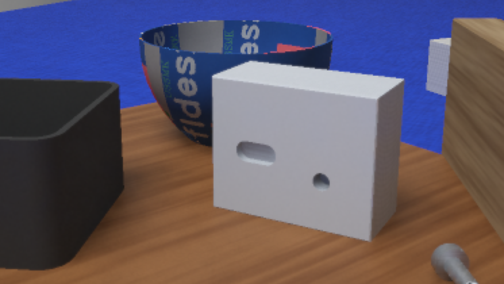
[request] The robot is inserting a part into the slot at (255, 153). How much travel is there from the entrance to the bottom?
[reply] Around 0.4 cm
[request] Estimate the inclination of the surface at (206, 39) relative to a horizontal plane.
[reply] Around 83 degrees
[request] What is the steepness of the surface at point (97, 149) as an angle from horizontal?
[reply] Around 90 degrees
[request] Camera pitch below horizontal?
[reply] Around 19 degrees
